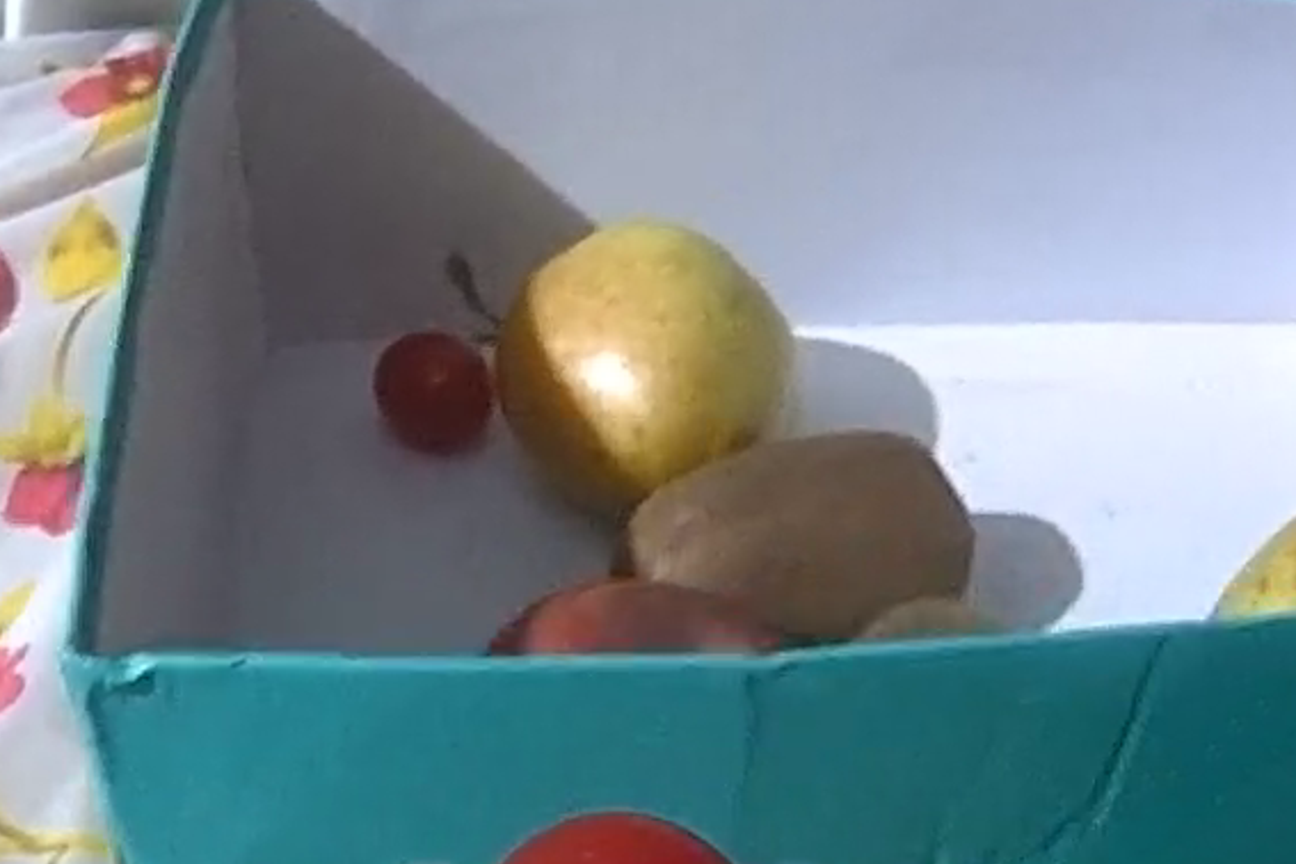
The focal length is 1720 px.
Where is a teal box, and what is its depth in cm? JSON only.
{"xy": [1011, 766], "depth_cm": 20.4}
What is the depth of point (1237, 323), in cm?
42.3
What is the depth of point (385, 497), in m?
0.36
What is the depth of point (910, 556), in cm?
30.7
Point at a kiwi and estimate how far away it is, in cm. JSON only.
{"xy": [805, 531], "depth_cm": 30.3}
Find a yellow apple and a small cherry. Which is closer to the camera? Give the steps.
Yellow apple: at (645, 360), depth: about 32.5 cm
Small cherry: at (433, 387), depth: about 36.5 cm
Compare the depths: 32.5 < 36.5
Answer: yellow apple
